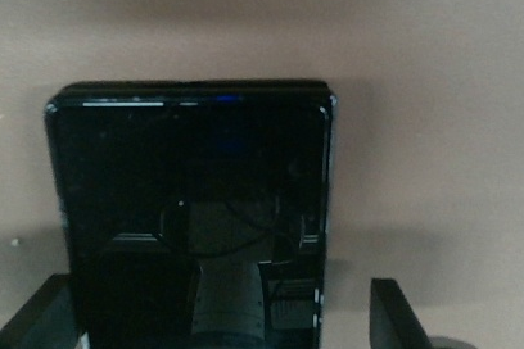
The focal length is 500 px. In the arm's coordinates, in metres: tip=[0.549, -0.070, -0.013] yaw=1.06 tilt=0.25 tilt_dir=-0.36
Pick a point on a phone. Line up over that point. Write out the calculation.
Phone: pixel (194, 184)
Going straight down, the gripper lands at: (228, 289)
Offset right in the picture: about -0.007 m
Offset up in the picture: about 0.051 m
Picture right, in the arm's axes = (cos(yaw), sin(yaw)) = (cos(1.06), sin(1.06)) = (0.489, 0.872)
Picture up, in the arm's axes = (-sin(yaw), cos(yaw)) = (-0.872, 0.489)
Move = offset right * picture right + offset up * picture up = -0.007 * (0.489, 0.872) + 0.051 * (-0.872, 0.489) = (-0.048, 0.019) m
New position = tip + move = (0.549, -0.070) + (-0.048, 0.019) = (0.501, -0.051) m
Distance to move = sqrt((-0.048)^2 + 0.019^2) = 0.052 m
Lined up before the move (within 0.02 m)? 0.052 >= 0.02, so no
